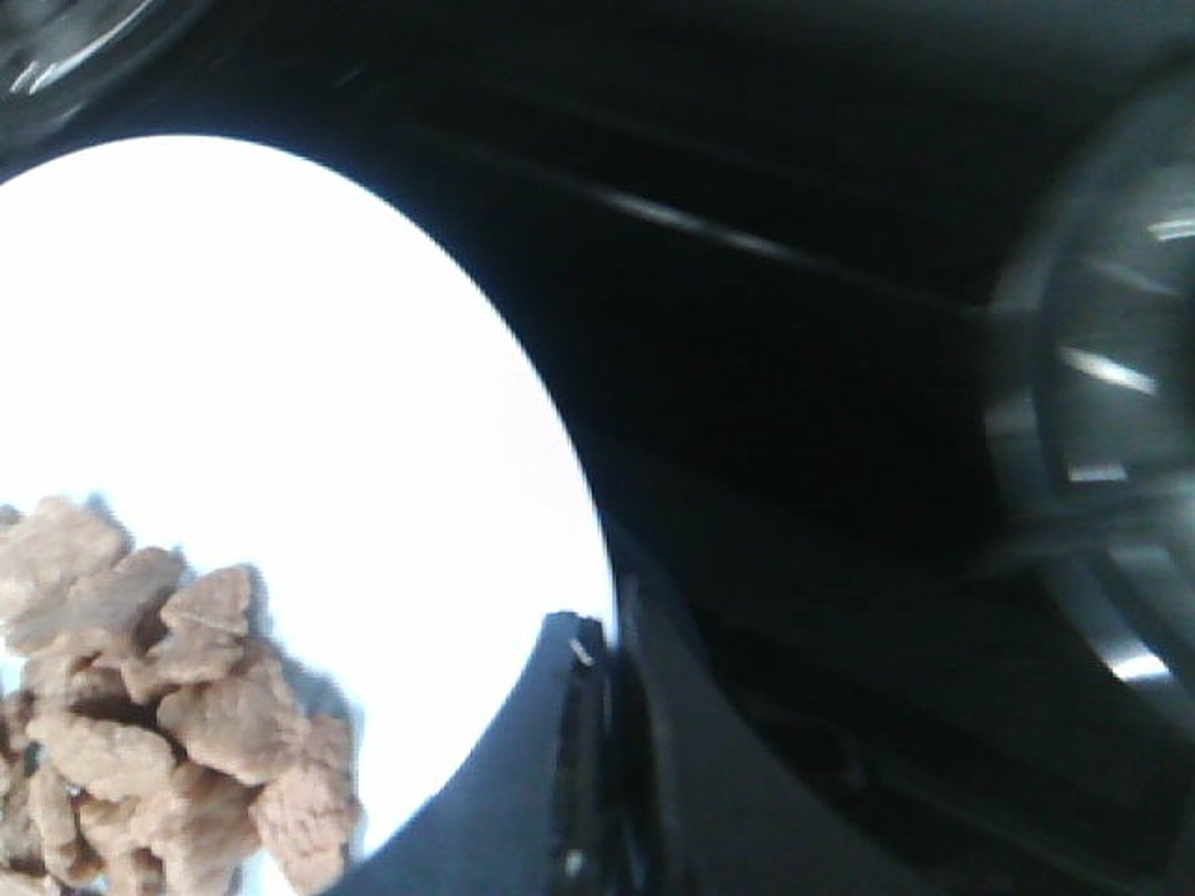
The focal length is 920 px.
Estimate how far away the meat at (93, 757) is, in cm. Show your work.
Actual span ≈ 2.0 cm
Opposite edges: (47, 748), (168, 772)
Apparent span = √((168 − 47)² + (772 − 748)²) = 123 px
Distance from the camera = focal length × actual span ÷ apparent span = 920 × 2.0 ÷ 123 = 15.0 cm
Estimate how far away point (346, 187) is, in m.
0.120
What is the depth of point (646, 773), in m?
0.081
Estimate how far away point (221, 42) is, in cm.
27.6
